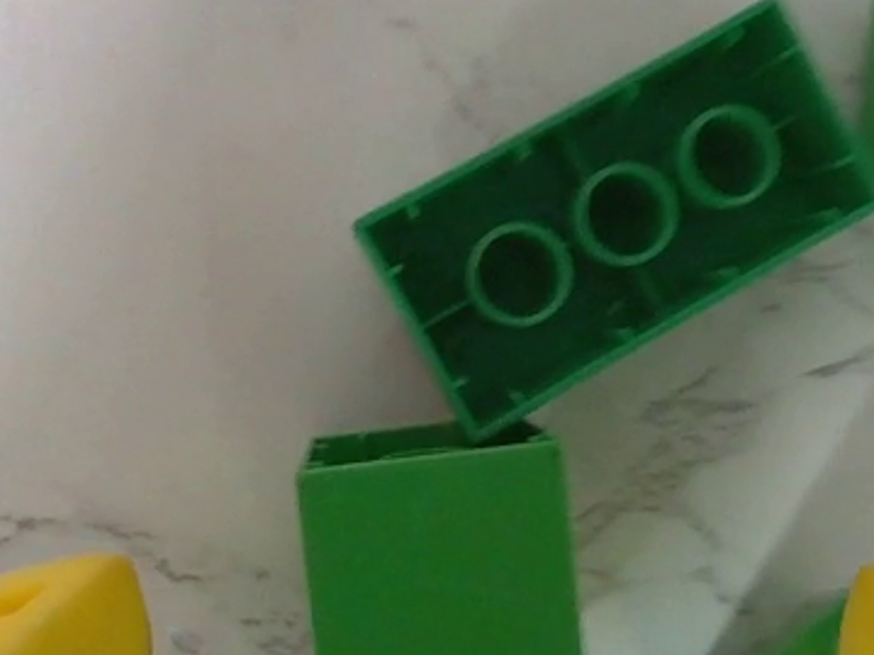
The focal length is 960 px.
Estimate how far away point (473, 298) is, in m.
0.122
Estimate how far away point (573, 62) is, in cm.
14.5
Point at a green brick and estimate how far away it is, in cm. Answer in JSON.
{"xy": [441, 622], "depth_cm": 11.0}
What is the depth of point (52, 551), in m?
0.135
